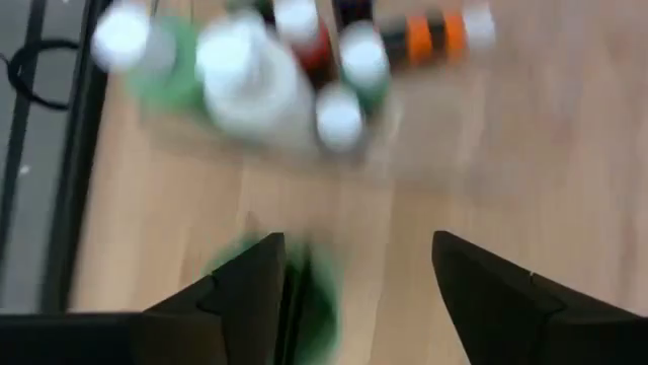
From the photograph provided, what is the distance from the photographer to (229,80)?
0.139 m

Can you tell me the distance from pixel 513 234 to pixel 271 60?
0.239 meters

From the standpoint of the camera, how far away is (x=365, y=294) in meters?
0.286

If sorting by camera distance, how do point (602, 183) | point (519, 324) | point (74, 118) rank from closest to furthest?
point (519, 324), point (602, 183), point (74, 118)

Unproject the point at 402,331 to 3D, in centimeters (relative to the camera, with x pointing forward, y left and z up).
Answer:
(28.0, -6.5, -12.4)

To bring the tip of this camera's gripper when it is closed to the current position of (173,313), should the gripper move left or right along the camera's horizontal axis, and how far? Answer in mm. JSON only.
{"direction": "left", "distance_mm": 37}

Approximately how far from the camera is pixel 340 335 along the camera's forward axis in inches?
11.32

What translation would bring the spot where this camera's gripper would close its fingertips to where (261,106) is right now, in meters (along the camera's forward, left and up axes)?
(0.046, 0.041, 0.057)

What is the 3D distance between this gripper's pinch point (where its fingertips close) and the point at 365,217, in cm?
18.0

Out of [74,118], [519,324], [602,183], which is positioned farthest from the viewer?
[74,118]

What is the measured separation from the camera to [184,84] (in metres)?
0.163

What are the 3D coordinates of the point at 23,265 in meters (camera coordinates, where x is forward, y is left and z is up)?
(0.335, 0.312, -0.081)

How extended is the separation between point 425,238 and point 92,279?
32.3 cm

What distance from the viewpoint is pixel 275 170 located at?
0.300 metres

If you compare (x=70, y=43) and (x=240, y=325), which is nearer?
(x=240, y=325)

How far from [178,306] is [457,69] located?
11.36 inches

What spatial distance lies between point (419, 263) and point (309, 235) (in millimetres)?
98

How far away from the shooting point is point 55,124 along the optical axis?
0.337m

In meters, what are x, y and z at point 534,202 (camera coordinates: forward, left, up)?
(0.269, -0.171, -0.013)

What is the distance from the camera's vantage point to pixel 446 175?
28.0 centimetres

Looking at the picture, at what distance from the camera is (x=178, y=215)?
31.2cm

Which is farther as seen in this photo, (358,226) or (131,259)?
(131,259)

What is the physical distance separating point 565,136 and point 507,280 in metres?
0.259

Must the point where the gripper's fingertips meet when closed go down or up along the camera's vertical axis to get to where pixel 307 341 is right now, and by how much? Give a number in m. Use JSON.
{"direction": "down", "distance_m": 0.117}

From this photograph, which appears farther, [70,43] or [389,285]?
[70,43]

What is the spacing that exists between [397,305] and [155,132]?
27.8 centimetres

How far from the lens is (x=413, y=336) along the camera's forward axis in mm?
279
